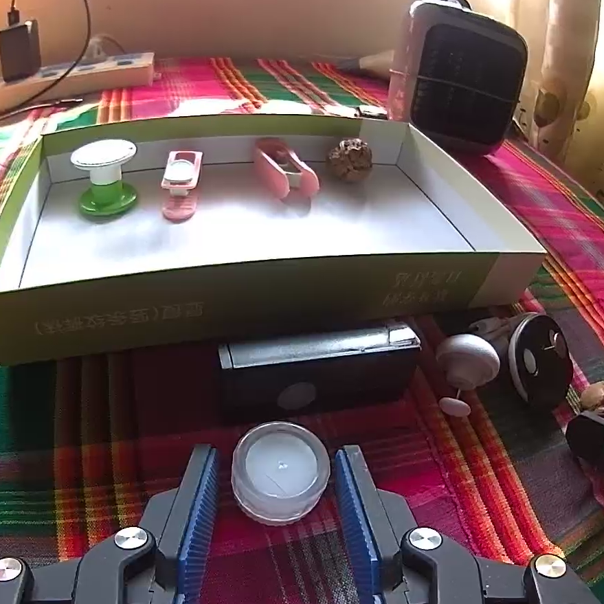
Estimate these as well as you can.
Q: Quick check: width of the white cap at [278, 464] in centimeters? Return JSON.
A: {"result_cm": 2.7}
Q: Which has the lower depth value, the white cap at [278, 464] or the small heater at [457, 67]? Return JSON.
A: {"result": "white cap"}
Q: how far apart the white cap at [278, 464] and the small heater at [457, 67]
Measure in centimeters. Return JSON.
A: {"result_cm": 32.8}
